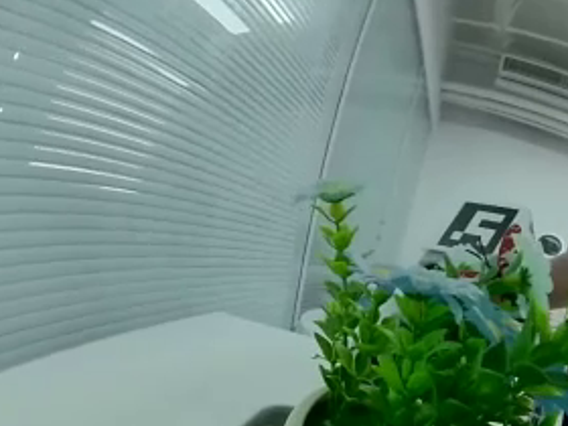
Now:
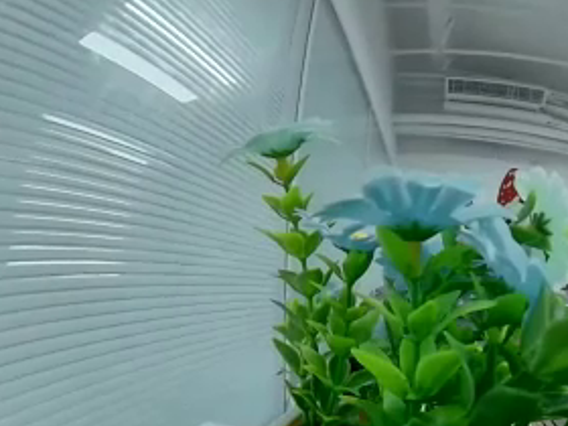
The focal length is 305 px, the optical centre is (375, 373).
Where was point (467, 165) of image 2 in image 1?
[505, 146]
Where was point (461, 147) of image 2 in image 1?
[503, 127]
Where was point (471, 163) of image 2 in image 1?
[510, 144]
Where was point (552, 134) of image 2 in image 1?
out of view
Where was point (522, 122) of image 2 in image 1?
out of view
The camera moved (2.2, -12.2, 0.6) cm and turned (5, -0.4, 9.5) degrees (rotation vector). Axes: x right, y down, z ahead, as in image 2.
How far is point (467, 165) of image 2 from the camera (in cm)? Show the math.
Same point in image 1: (505, 146)
Lens distortion: too large to triangulate
Depth by eye: about 279.2 cm
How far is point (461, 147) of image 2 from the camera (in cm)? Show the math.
Same point in image 1: (503, 127)
Lens distortion: too large to triangulate
Depth by eye: about 278.2 cm
